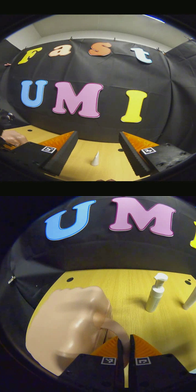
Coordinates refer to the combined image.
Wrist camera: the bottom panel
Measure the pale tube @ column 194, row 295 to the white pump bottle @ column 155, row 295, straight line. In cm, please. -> 18.4 centimetres
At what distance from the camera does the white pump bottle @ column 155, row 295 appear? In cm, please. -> 24.1 centimetres
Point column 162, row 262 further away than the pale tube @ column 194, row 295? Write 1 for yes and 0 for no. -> 1
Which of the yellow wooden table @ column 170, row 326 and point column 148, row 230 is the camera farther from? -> Point column 148, row 230
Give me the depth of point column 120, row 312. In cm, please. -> 35.2 centimetres
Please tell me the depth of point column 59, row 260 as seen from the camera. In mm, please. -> 603 millimetres
